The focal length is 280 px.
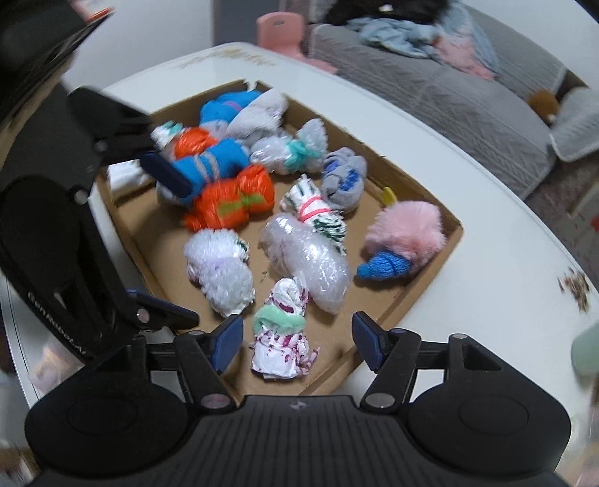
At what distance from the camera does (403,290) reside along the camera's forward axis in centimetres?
21.2

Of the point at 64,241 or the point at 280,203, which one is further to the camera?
the point at 280,203

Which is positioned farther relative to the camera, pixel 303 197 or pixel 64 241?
pixel 303 197

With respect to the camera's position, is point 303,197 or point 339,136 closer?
point 303,197

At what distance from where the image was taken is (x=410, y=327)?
20.2 centimetres

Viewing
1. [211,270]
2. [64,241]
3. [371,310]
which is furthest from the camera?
[371,310]

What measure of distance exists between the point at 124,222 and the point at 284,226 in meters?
0.153

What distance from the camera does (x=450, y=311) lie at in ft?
0.695

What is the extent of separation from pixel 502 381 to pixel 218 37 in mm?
1584

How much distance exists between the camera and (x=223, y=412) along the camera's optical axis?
0.171 feet

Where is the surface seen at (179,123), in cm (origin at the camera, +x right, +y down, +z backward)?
(-13.5, -15.2, -26.9)

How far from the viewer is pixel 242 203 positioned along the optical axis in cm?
20.5

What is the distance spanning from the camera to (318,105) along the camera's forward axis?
1.163 ft

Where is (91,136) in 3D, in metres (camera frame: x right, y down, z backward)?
(-0.109, -0.064, -0.107)

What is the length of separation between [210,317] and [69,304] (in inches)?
4.58

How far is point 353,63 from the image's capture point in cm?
89.1

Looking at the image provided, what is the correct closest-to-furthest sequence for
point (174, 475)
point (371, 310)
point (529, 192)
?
1. point (174, 475)
2. point (371, 310)
3. point (529, 192)

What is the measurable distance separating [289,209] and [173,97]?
0.994 ft

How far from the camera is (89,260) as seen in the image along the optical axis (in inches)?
3.63

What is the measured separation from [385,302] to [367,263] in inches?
1.38

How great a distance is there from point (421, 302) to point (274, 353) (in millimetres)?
132

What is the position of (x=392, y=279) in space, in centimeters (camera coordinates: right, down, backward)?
(7.7, 1.8, -21.7)

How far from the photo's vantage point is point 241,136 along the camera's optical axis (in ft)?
0.791
